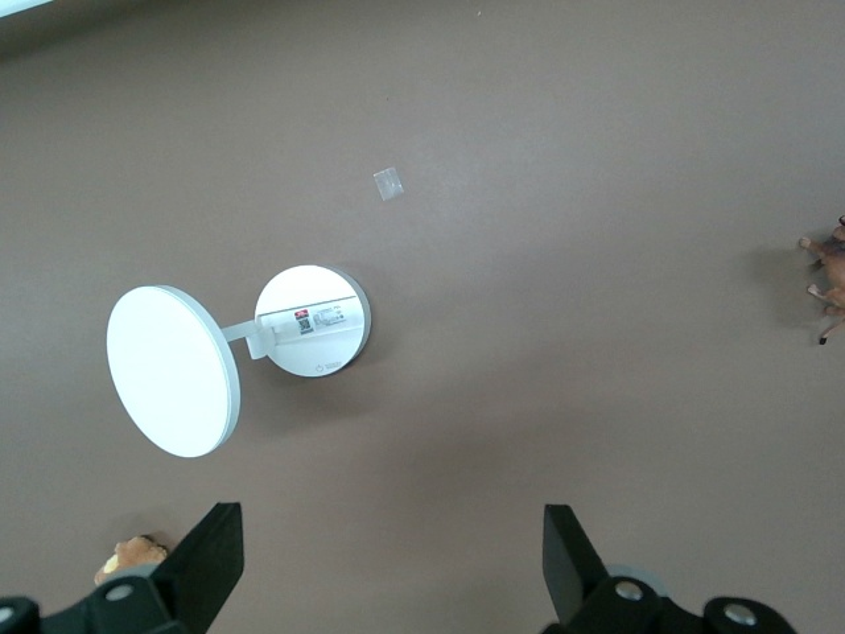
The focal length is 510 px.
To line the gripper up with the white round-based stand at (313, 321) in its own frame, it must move 1.2 in up.
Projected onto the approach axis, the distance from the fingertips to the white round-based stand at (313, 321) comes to 14.9 in.
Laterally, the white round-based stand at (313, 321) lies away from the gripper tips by 4.3 in left.
